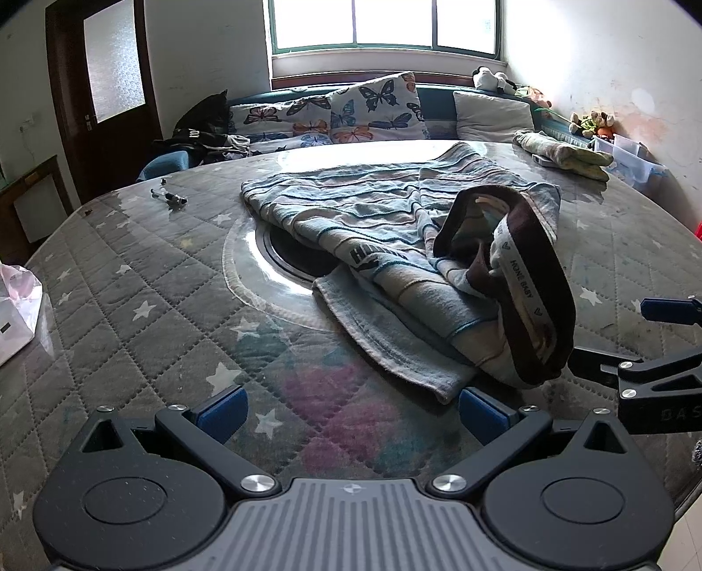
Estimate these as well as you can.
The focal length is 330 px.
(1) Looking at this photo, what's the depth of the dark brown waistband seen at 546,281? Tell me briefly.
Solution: The dark brown waistband seen at 546,281 sits 5.5 in from the camera.
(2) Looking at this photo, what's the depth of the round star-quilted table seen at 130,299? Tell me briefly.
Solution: The round star-quilted table seen at 130,299 sits 9.9 in from the camera.
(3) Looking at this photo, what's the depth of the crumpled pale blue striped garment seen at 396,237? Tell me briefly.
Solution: The crumpled pale blue striped garment seen at 396,237 sits 11.6 in from the camera.
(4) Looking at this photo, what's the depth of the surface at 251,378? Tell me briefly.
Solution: The surface at 251,378 sits 7.4 in from the camera.
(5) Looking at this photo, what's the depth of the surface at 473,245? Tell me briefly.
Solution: The surface at 473,245 sits 9.6 in from the camera.
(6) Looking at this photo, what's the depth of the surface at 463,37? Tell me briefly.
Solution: The surface at 463,37 sits 90.1 in from the camera.
